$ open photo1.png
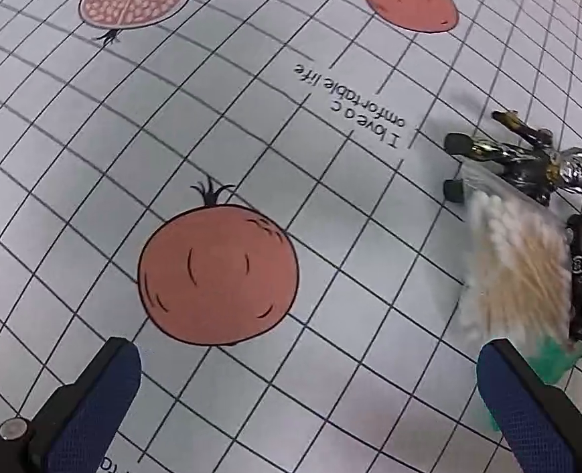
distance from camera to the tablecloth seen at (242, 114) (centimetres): 19.4
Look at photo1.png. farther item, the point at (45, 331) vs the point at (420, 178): point at (420, 178)
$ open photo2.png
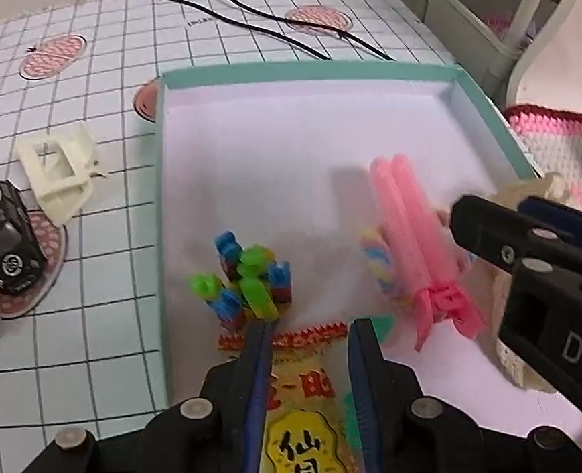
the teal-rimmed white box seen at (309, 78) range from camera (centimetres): 27.3
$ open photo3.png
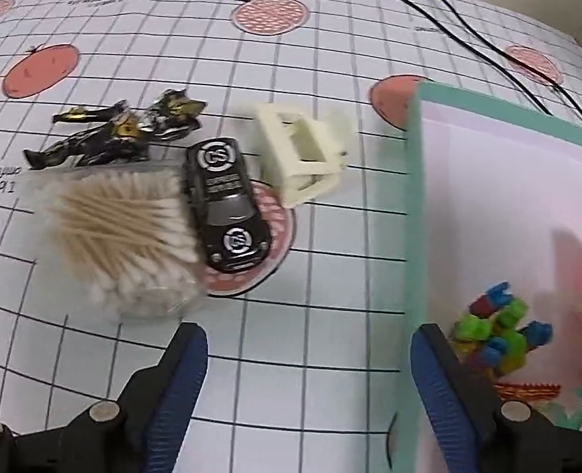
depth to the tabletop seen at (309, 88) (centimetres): 26.6
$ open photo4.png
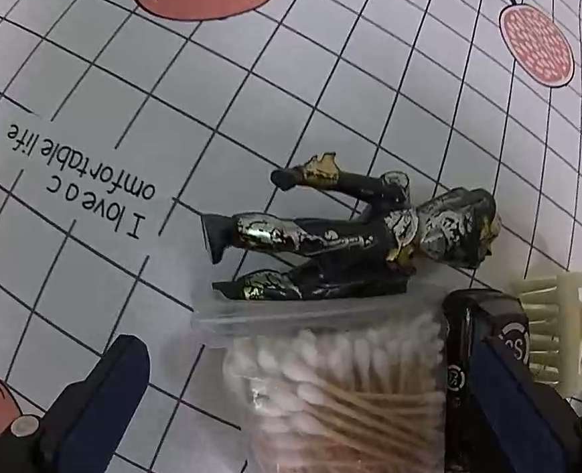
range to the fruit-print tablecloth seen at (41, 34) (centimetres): 13.1
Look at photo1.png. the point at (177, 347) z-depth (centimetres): 16.2
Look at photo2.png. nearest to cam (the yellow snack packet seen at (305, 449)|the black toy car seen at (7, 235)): yellow snack packet
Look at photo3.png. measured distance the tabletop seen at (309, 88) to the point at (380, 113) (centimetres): 5.1
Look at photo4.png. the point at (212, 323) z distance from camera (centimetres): 9.8
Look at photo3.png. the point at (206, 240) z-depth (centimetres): 18.5
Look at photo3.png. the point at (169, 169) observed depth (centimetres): 20.7
